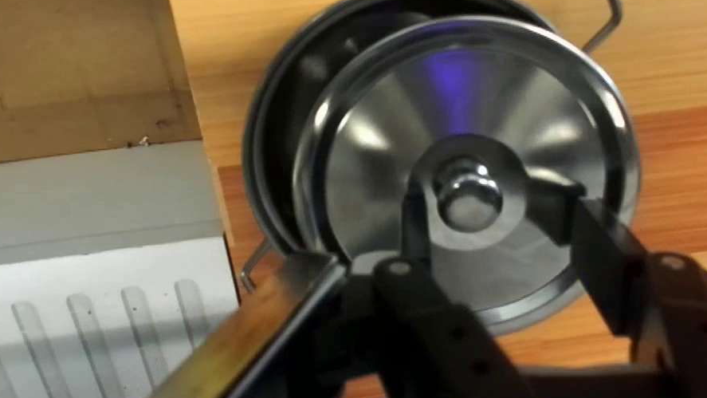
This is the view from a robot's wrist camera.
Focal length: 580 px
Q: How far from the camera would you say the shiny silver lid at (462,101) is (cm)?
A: ~15.5 centimeters.
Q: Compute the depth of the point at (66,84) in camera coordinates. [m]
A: ~0.300 meters.
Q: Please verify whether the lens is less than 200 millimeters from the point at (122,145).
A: No.
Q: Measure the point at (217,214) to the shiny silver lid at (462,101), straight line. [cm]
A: ~12.2 centimeters.
